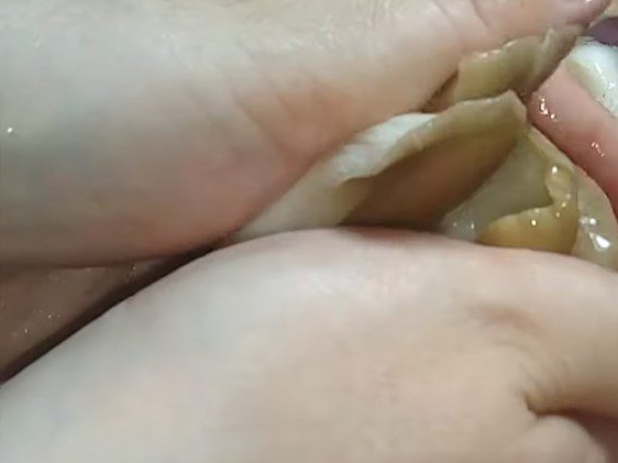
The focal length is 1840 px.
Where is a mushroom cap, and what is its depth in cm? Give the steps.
Pixel: (539, 208)
Opposite edges: (473, 195), (616, 221)
Span in the image = sqrt((616 - 473)^2 + (221 - 195)^2) = 145 px
Real span: about 2.6 cm
Depth = focal length * real span / span in the image = 1840 * 2.6 / 145 = 33.0 cm
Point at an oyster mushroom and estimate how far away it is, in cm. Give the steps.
Pixel: (401, 169)
Opposite edges: (236, 238), (525, 119)
Span in the image = sqrt((525 - 236)^2 + (238 - 119)^2) = 313 px
Real span: about 5.3 cm
Depth = focal length * real span / span in the image = 1840 * 5.3 / 313 = 31.2 cm
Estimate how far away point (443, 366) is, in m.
0.310
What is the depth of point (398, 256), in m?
0.313
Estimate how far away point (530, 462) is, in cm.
31.5
